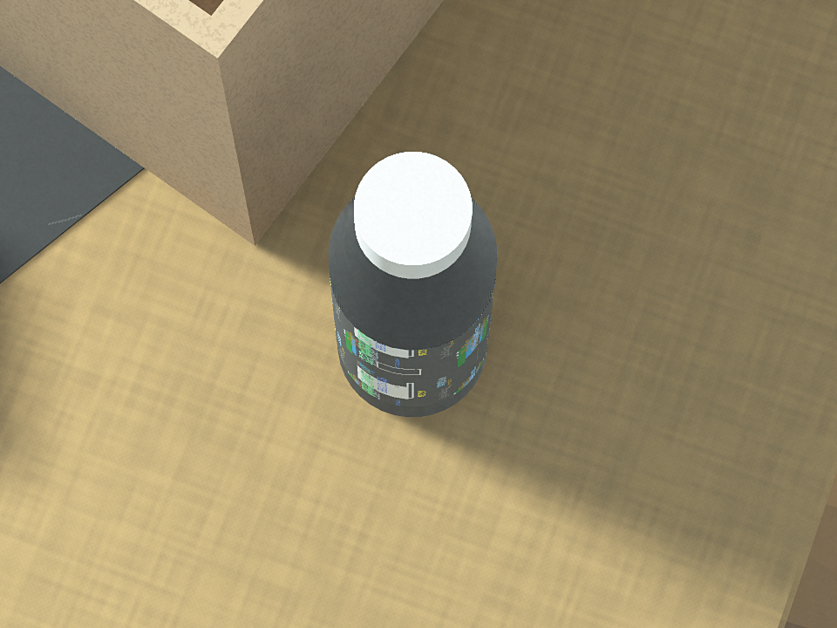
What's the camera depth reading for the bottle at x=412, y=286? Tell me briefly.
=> The bottle at x=412, y=286 lies at roughly 719 millimetres from the camera.
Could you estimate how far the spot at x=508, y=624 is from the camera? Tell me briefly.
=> Along the camera's viewing axis, the spot at x=508, y=624 is 821 millimetres out.
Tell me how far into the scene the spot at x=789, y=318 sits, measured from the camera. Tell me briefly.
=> From where the picture was taken, the spot at x=789, y=318 is about 845 millimetres away.
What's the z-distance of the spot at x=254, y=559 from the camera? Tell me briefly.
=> In camera coordinates, the spot at x=254, y=559 has a depth of 826 millimetres.
